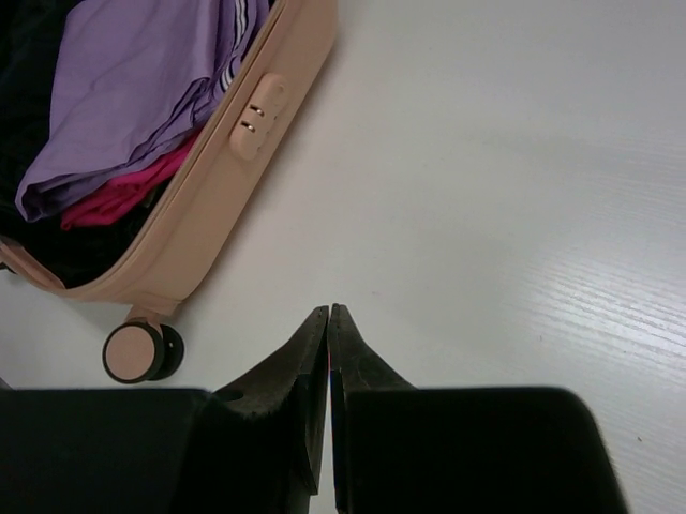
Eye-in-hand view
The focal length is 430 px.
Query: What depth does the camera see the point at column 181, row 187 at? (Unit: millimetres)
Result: Looks like 323 mm.
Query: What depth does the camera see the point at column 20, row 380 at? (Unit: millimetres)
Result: Looks like 494 mm.
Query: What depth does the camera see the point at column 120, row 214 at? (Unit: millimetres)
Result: Looks like 449 mm.
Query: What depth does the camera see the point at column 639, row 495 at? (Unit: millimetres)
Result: Looks like 245 mm.
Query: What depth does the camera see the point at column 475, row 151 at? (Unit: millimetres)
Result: Looks like 358 mm.
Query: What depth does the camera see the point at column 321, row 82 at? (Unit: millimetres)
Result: Looks like 455 mm.
